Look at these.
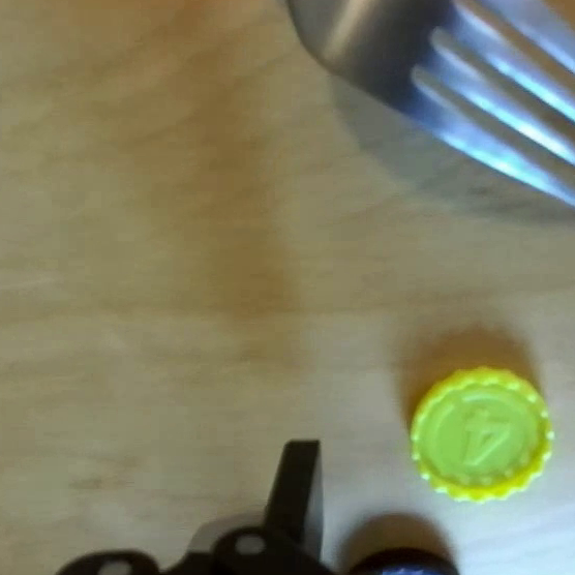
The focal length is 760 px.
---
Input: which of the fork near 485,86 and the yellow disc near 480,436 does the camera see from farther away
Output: yellow disc
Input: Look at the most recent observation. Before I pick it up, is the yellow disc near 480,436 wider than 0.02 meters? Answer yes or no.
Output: Yes.
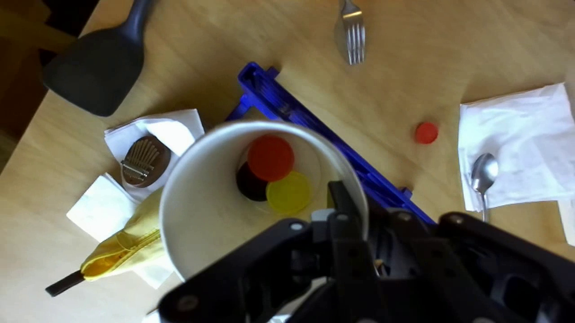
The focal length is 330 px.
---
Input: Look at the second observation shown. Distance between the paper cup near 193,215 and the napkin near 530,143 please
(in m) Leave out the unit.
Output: 0.509
